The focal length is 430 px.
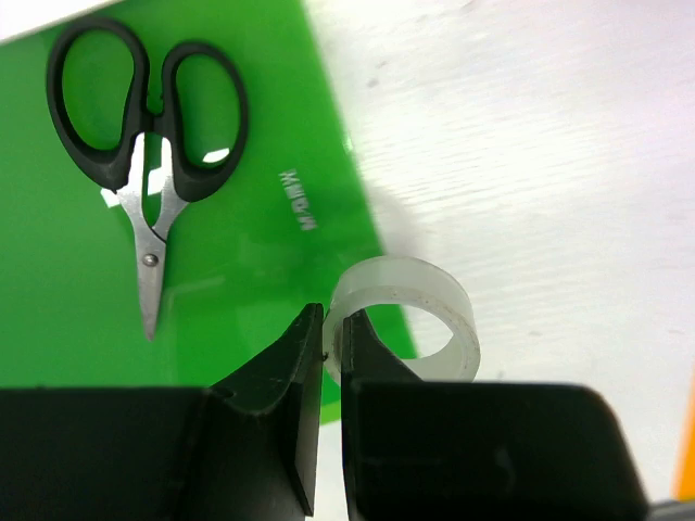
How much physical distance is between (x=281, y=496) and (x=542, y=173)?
15.0 cm

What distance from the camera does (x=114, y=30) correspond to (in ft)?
0.399

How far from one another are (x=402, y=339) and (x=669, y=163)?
0.132 metres

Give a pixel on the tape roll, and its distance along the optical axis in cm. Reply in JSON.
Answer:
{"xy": [402, 277], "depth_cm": 12.4}

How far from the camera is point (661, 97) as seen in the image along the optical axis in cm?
15.8

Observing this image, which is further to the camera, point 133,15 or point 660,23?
point 660,23

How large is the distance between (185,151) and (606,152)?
0.158m

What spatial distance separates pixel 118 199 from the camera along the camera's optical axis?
0.477 feet

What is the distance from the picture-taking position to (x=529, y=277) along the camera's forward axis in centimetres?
18.8

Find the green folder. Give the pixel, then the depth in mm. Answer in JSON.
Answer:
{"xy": [65, 282], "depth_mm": 165}

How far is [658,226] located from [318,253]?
0.485ft

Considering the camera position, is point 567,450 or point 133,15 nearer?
point 567,450

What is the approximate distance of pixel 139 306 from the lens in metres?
0.173

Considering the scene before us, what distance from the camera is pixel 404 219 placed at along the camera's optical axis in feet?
0.558

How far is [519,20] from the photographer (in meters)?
0.142

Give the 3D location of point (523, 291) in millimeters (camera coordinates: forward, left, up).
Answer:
(191, -78, -11)

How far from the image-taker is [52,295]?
0.546 ft

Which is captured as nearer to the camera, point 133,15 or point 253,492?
point 253,492

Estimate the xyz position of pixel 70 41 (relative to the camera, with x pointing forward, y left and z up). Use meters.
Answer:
(0.123, 0.082, 0.066)
